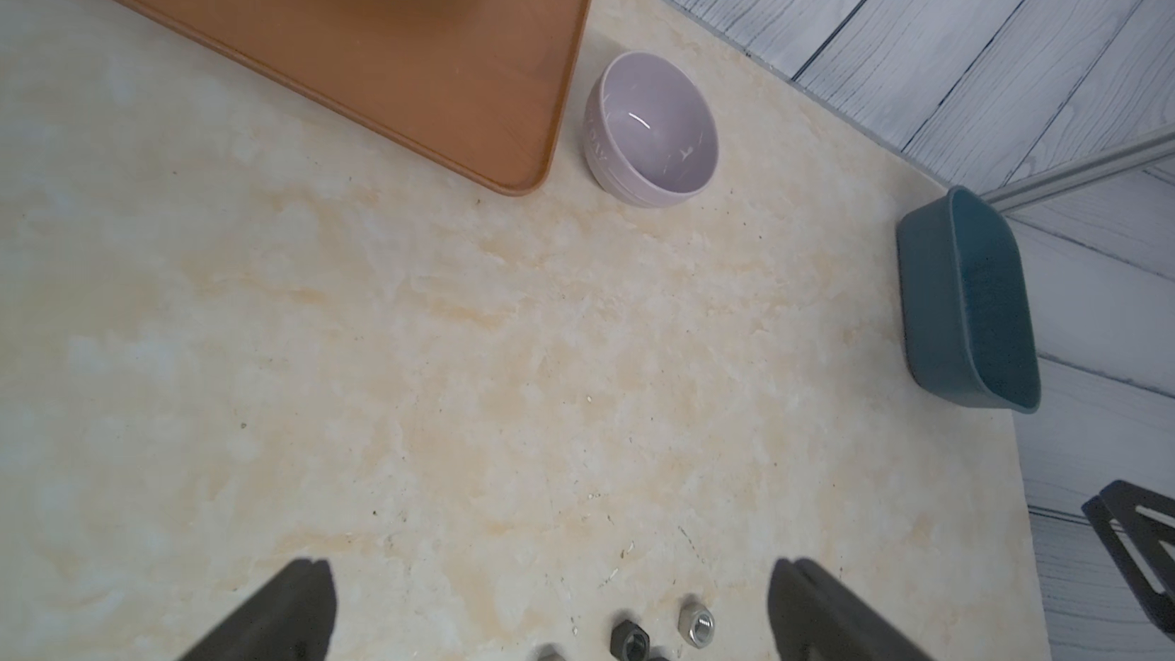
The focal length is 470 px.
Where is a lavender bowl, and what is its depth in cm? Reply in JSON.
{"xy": [653, 136], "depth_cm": 40.3}
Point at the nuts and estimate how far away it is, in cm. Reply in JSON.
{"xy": [629, 639], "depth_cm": 32.5}
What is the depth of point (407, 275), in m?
0.313
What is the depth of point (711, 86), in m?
0.501
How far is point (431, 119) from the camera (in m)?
0.340
